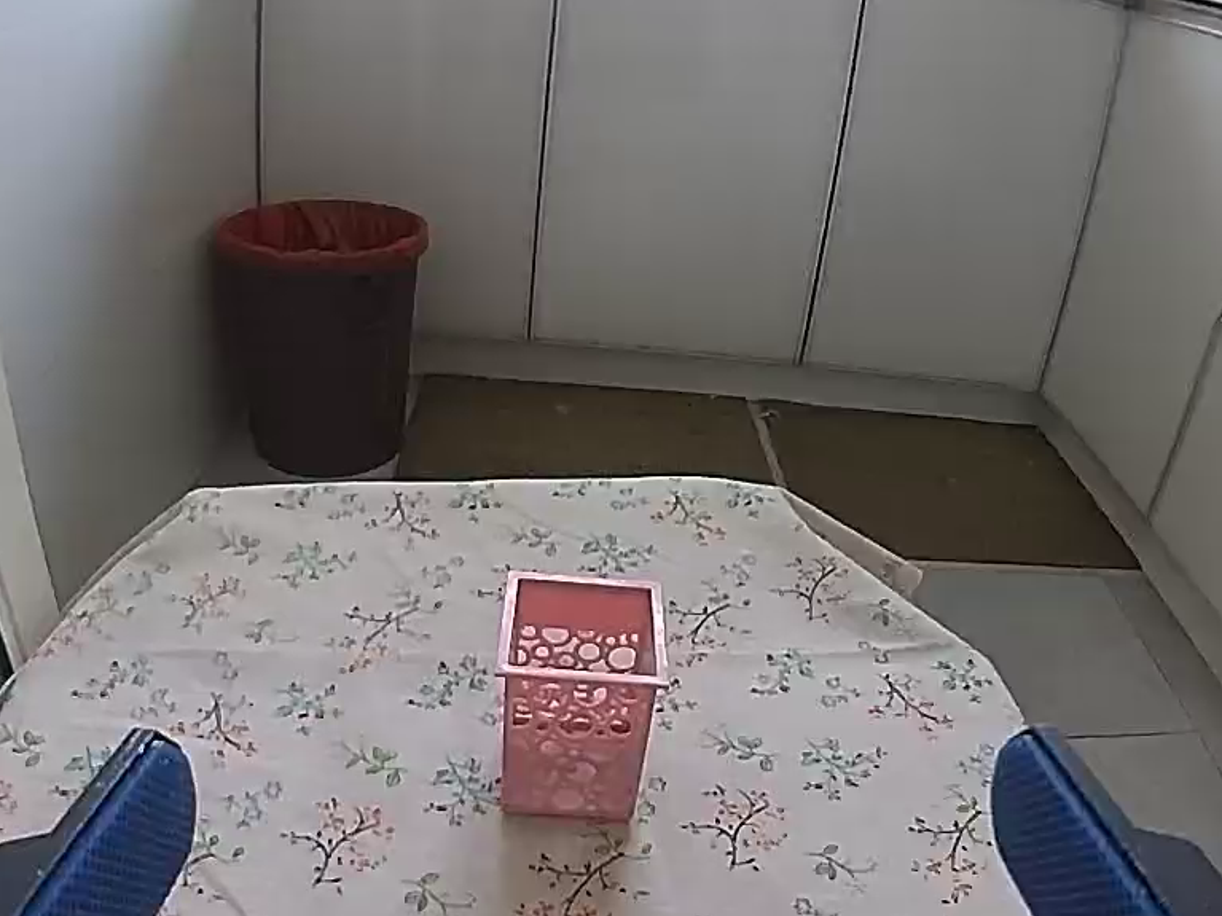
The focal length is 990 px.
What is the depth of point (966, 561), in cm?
118.2
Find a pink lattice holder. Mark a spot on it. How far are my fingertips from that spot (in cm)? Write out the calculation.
Where the fingertips would meet: pixel (597, 725), depth: about 13.1 cm
Pink lattice holder: pixel (585, 644), depth: about 49.5 cm
Ahead = object depth - fingertip depth = 49.5 - 13.1 = 36.4 cm
Right of the fingertips: about -0.7 cm
Down from the fingertips: about 5.4 cm
Distance = sqrt(ahead^2 + right^2 + down^2) = sqrt(36.4^2 + (-0.7)^2 + 5.4^2) = 36.8 cm
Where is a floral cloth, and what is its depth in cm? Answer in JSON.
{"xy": [806, 910], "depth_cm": 43.6}
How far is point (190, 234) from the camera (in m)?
1.06
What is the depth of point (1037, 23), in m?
1.17
